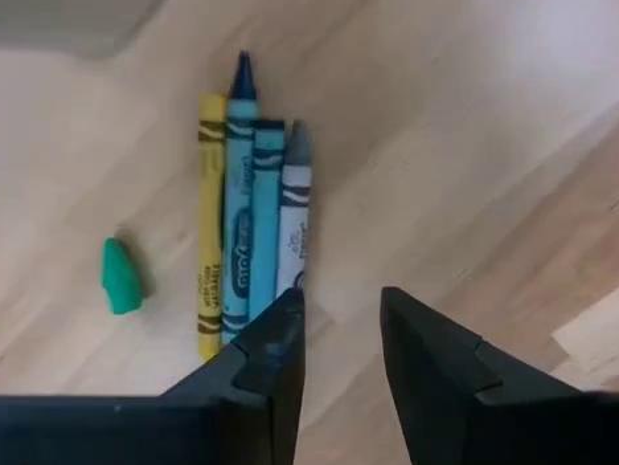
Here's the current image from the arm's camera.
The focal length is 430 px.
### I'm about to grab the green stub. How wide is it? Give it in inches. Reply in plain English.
A grasp on the green stub requires a jaw opening of about 0.5 inches.

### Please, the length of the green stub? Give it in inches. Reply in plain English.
A ruler laid along the green stub would read about 0.9 inches.

